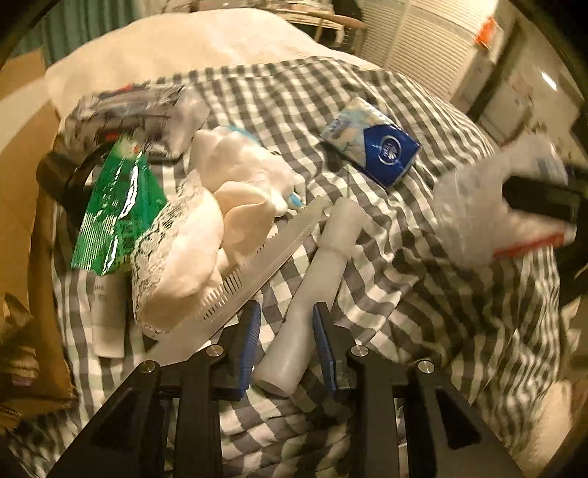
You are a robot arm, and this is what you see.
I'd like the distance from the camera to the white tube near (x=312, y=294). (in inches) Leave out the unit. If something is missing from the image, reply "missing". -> 4.1
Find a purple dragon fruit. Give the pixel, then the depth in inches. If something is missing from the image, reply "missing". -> missing
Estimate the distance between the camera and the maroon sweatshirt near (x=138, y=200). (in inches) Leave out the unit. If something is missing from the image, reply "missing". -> missing
